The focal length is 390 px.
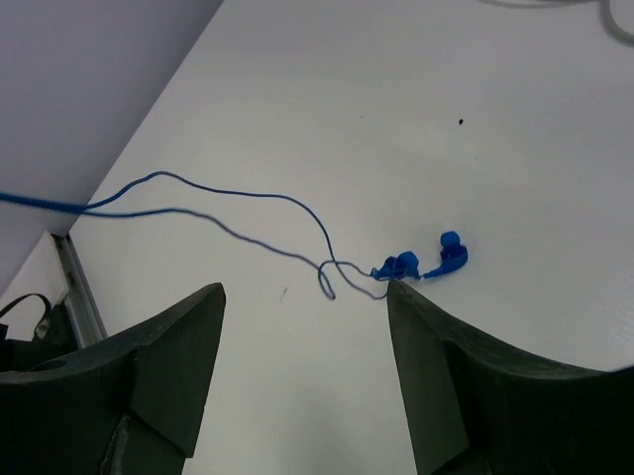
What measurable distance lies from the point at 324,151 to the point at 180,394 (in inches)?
10.78

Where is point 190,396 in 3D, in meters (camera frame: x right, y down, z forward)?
(-0.036, 0.044, 0.110)

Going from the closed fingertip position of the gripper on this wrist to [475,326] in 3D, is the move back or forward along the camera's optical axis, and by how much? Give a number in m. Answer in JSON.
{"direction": "forward", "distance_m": 0.075}

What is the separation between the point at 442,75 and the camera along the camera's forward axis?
30.0cm

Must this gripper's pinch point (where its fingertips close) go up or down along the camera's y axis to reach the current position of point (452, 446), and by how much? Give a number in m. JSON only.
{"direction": "down", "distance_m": 0.023}

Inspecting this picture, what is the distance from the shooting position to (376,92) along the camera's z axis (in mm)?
333

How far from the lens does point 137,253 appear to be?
0.470 metres

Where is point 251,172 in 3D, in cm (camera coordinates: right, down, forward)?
(-6.9, -6.8, 39.6)

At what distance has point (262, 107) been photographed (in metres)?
0.424

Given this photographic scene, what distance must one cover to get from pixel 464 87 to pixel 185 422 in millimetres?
280

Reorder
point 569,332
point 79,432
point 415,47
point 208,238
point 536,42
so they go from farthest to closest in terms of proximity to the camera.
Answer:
1. point 208,238
2. point 415,47
3. point 536,42
4. point 569,332
5. point 79,432

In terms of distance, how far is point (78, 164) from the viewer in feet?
2.079

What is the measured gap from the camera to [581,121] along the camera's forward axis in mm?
229

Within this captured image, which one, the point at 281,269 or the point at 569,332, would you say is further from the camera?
the point at 281,269

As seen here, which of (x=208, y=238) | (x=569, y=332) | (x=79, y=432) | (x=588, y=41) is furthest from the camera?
(x=208, y=238)

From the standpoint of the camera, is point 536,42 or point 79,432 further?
point 536,42

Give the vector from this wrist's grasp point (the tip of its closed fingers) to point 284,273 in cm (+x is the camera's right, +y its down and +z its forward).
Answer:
(-2.3, 0.8, 17.4)

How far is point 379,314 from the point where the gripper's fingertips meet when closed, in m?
0.125

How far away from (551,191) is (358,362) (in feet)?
0.518

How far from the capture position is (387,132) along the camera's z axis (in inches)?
12.28

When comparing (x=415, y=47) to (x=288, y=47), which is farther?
(x=288, y=47)

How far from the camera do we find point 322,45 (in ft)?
1.318

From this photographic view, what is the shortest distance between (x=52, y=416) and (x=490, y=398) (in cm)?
6.5

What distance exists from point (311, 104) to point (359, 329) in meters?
0.225

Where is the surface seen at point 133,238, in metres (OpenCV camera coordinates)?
(-0.233, -0.002, 0.489)

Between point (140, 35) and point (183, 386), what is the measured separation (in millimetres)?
650

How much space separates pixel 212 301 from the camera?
132 millimetres
